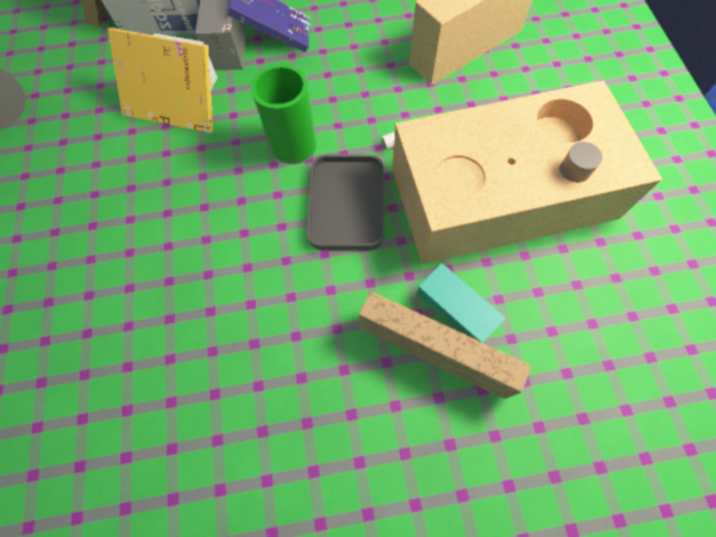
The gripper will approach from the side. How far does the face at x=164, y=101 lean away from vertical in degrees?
about 35°

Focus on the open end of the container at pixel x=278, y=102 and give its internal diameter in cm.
about 4 centimetres

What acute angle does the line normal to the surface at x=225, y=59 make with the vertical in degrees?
about 90°

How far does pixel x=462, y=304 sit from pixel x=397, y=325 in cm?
about 7 centimetres

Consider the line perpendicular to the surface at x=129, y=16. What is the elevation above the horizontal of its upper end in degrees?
about 0°

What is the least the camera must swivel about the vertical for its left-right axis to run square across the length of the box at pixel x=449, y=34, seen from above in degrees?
about 57°

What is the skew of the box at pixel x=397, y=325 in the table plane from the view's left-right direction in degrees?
about 27°

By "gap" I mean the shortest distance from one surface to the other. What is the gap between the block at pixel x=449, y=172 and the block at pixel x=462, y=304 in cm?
about 1 centimetre

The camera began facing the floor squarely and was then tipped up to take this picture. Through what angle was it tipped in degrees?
about 22°

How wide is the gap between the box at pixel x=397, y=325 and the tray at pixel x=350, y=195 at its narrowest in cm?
about 6 centimetres

